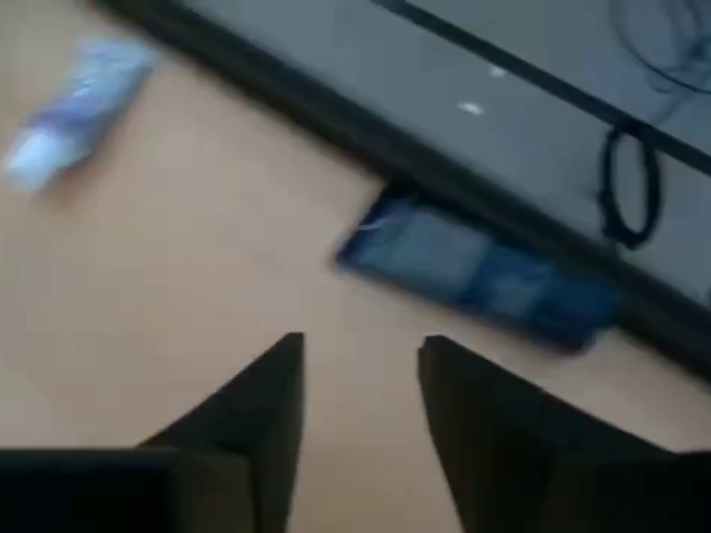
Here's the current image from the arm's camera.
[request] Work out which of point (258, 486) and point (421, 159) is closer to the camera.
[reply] point (258, 486)
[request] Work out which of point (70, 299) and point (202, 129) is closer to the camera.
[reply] point (70, 299)
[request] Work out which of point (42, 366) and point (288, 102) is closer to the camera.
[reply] point (42, 366)
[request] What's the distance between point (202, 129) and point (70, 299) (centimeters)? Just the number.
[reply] 9.7
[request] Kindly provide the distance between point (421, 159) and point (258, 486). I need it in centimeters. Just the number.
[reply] 17.5
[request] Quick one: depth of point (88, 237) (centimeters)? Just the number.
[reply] 19.5
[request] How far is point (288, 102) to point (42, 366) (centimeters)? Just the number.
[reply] 15.3
